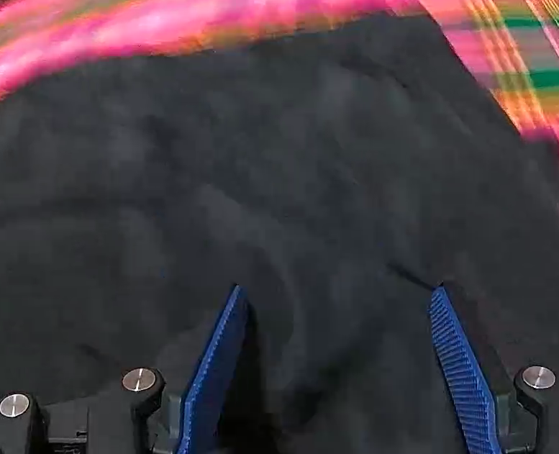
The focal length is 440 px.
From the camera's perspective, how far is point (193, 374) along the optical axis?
0.082 meters

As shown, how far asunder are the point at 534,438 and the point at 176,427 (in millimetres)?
60

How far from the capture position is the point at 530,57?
27.9cm

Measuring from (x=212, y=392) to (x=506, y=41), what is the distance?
337 millimetres

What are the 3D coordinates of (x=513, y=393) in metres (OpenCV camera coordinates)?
(0.041, 0.031, 0.068)

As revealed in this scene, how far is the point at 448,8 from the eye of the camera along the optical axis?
0.336 meters

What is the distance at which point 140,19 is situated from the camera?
1.542 ft

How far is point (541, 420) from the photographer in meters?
0.060

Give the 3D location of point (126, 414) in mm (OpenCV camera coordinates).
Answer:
(-27, 33, 69)

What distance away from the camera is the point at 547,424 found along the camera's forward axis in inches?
2.27

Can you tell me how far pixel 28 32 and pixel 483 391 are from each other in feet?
2.441

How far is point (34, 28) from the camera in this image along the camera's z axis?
57.7 centimetres

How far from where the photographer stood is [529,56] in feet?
0.917

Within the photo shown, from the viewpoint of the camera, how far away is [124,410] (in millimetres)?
70

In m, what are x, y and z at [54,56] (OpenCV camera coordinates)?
(-0.294, -0.206, 0.481)
